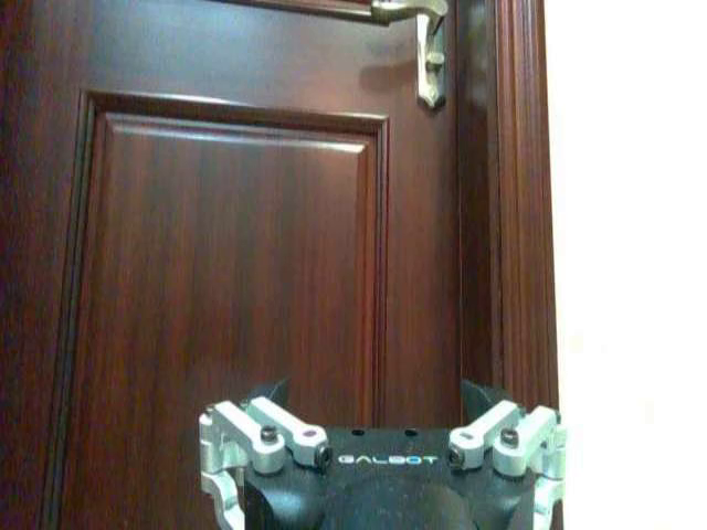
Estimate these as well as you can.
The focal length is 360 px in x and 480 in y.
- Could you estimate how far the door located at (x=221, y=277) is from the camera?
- approx. 51.1 centimetres
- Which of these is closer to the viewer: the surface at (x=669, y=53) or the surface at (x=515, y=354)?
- the surface at (x=515, y=354)
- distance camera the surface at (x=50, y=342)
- approx. 47.0 centimetres
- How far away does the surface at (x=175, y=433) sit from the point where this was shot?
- approx. 48.5 centimetres
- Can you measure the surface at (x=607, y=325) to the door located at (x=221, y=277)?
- approx. 52.8 centimetres
